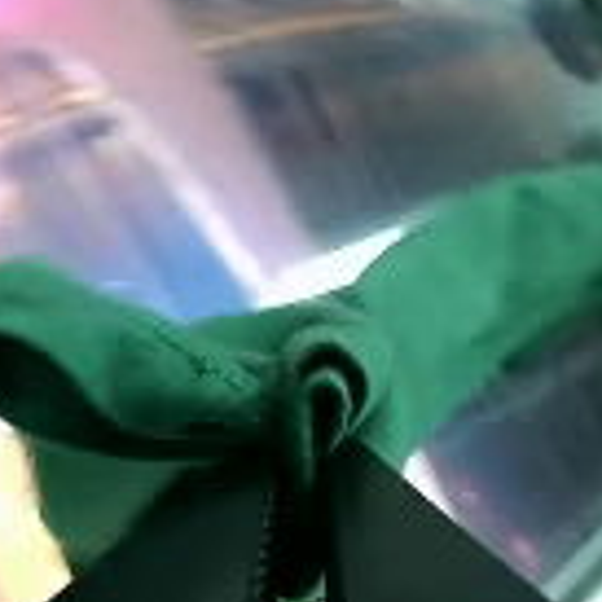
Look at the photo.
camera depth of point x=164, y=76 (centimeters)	75.0
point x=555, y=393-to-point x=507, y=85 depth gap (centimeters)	16.6
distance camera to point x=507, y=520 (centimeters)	77.6
